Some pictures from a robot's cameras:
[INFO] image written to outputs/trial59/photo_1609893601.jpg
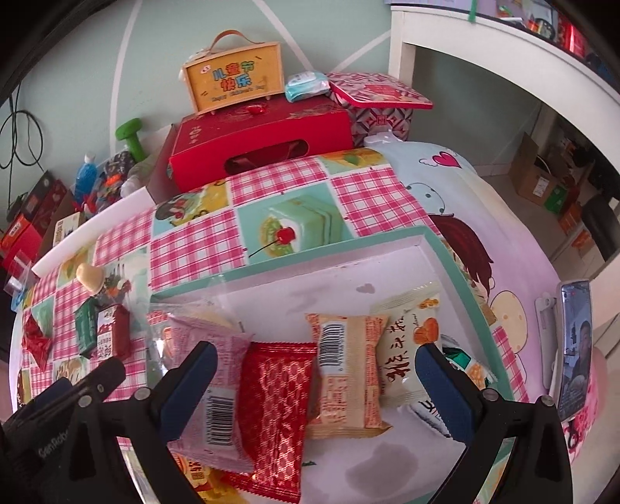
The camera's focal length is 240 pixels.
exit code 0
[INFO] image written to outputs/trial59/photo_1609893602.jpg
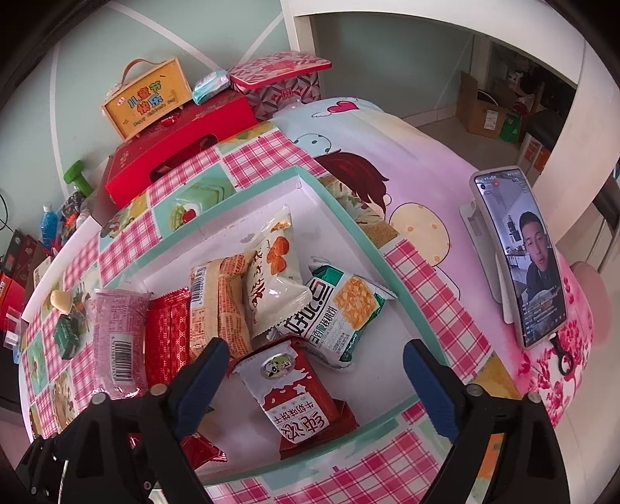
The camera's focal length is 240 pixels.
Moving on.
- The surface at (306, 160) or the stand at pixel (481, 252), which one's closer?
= stand at pixel (481, 252)
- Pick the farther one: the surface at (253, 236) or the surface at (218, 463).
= surface at (253, 236)
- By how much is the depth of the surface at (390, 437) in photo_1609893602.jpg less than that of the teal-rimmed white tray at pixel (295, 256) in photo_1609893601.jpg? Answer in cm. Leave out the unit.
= 7.9
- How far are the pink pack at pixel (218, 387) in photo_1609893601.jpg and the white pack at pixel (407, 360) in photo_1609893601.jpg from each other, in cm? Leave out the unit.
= 12.6
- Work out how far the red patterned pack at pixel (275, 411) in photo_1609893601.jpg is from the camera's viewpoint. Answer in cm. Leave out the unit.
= 13.9
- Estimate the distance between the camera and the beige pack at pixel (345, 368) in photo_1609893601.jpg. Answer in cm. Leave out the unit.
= 14.7
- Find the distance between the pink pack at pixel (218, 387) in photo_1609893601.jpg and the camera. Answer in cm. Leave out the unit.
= 12.4
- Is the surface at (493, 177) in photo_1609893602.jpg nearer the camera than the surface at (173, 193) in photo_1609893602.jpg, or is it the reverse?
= surface at (493, 177) in photo_1609893602.jpg
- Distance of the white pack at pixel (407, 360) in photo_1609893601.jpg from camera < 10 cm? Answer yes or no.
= no
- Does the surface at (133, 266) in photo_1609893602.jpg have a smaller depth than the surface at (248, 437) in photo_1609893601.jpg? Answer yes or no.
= no
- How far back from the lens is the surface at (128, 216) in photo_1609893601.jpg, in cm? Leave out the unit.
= 30.1
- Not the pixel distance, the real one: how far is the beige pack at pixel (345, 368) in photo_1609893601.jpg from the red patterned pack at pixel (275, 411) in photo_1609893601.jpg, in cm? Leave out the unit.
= 5.6
